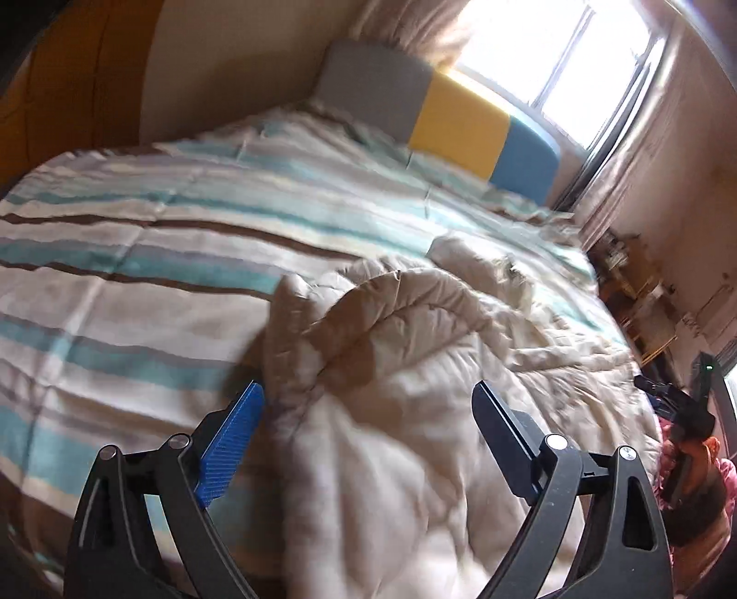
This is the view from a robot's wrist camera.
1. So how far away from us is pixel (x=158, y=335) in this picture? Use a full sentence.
Seen from the camera, pixel (x=158, y=335) lies at a depth of 18.0 centimeters.
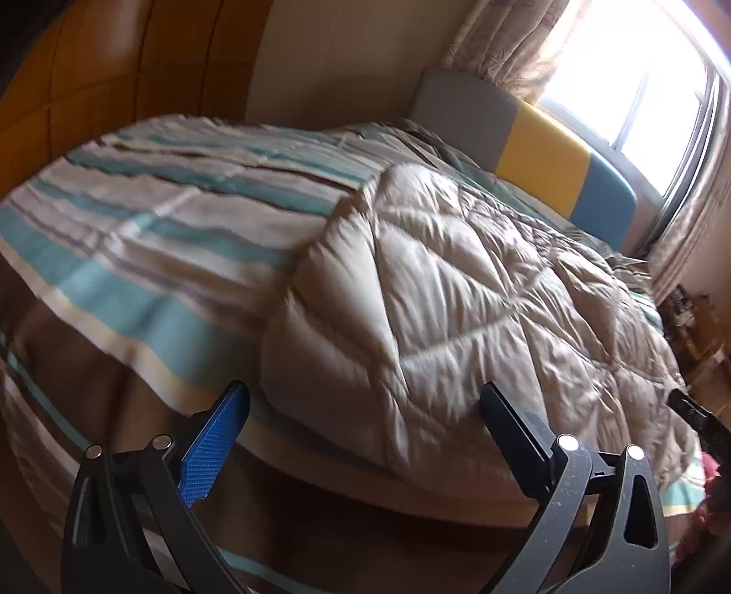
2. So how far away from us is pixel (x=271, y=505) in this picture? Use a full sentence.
Seen from the camera, pixel (x=271, y=505) lies at a depth of 9.5 centimeters.
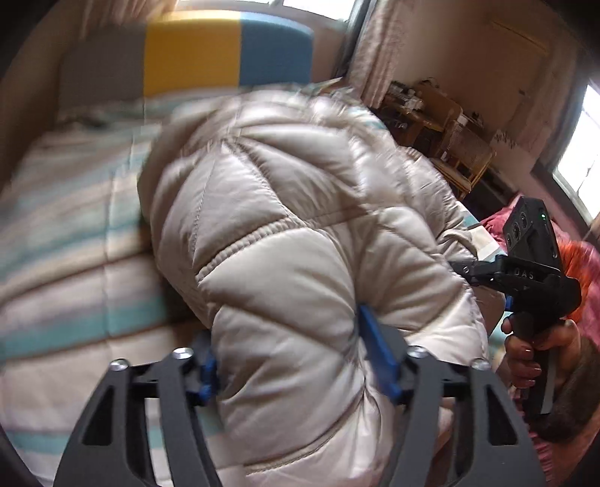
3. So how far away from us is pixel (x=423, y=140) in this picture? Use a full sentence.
Seen from the camera, pixel (x=423, y=140) lies at a depth of 143.6 centimeters.
